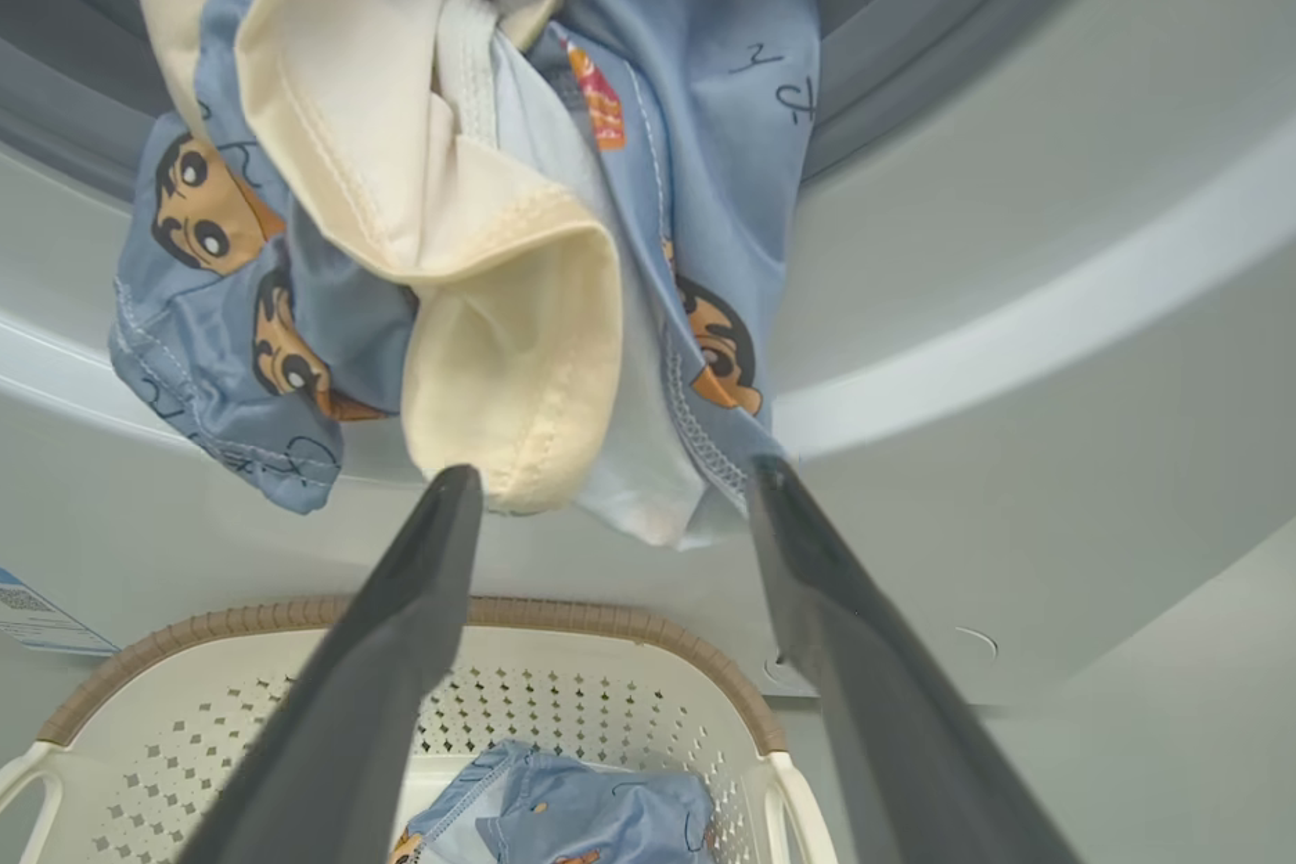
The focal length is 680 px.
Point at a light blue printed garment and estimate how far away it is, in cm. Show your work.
Location: (535, 809)
Edges: (432, 803), (711, 803)
Apparent span = 711 - 432 = 279 px
True span ≈ 13.8 cm
Distance = focal length × true span / apparent span = 680 × 13.8 / 279 = 33.6 cm
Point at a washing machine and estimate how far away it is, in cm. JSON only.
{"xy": [1137, 269], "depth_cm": 16.9}
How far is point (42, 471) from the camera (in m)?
0.238
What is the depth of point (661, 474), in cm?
16.7
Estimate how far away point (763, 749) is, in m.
0.269
